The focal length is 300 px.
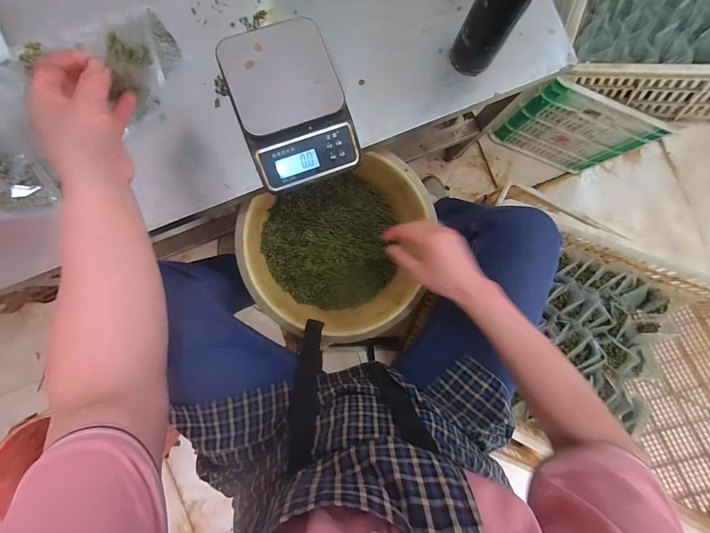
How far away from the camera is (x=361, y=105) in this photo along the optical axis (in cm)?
47.8

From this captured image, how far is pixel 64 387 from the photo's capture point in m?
0.267

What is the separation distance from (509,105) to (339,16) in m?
0.401

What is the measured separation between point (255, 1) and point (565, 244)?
757 millimetres

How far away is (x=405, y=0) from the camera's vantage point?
497 mm

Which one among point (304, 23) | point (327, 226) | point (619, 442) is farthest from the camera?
point (327, 226)

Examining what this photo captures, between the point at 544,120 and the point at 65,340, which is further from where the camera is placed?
the point at 544,120

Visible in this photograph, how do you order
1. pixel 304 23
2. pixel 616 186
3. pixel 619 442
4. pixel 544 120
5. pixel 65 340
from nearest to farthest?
pixel 65 340, pixel 619 442, pixel 304 23, pixel 544 120, pixel 616 186

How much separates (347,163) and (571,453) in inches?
17.39

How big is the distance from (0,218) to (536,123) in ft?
3.760

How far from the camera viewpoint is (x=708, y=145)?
1.084 meters

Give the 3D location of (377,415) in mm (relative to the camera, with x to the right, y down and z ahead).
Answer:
(29, 194, 392)

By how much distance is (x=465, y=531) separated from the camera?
0.713 ft

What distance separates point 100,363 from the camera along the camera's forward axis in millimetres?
282

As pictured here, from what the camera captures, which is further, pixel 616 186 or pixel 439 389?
pixel 616 186

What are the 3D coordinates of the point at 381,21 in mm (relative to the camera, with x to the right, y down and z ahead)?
(44, -402, 494)

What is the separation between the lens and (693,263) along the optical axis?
103.5cm

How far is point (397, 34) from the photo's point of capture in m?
0.494

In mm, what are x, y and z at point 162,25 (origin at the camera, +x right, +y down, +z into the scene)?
(-293, -366, 458)

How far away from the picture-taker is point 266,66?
1.359 feet

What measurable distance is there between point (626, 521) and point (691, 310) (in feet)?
2.265

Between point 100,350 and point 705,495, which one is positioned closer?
point 100,350

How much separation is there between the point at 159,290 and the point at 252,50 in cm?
34.1
